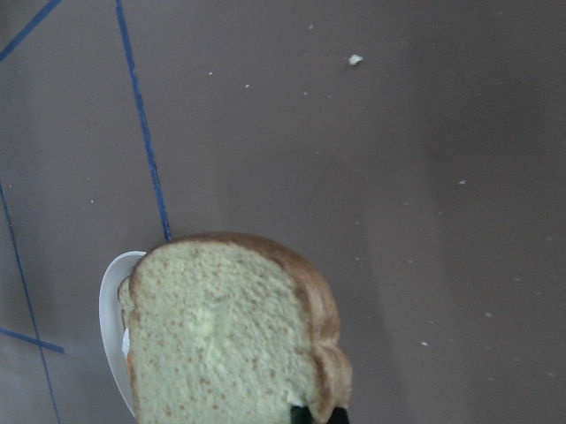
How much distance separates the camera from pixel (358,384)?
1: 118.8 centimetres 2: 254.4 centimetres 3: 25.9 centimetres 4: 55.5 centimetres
3

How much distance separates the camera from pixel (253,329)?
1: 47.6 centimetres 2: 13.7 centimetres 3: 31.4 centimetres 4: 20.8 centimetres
2

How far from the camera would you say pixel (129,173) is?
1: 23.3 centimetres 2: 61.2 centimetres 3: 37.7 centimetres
3

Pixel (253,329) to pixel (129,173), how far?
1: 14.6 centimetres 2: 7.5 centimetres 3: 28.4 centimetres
3

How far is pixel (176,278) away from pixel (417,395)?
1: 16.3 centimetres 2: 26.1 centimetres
1

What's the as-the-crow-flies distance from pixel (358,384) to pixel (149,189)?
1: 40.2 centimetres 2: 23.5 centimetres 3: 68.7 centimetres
2

